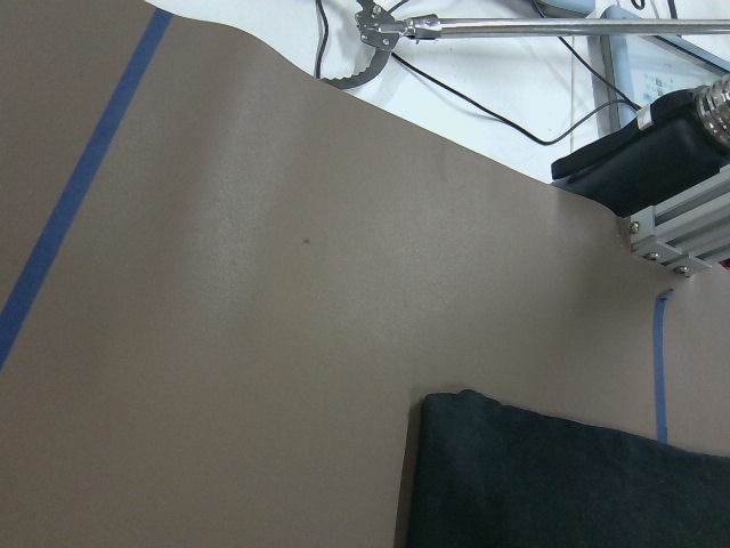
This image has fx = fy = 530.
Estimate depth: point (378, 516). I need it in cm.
27.4 cm.
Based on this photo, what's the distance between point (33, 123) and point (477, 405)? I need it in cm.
28.4 cm.
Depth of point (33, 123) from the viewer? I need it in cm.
26.9 cm.
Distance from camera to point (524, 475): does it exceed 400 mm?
No.
